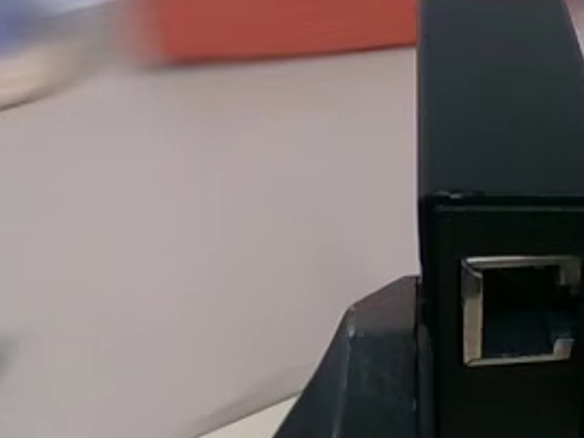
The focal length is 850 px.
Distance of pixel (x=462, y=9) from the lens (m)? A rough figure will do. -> 0.10 m
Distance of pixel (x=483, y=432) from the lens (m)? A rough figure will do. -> 0.08 m
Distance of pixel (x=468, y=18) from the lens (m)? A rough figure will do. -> 0.10 m
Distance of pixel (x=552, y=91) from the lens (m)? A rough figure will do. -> 0.09 m
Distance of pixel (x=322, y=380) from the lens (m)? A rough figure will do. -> 0.08 m
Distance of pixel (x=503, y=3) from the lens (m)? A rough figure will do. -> 0.10 m
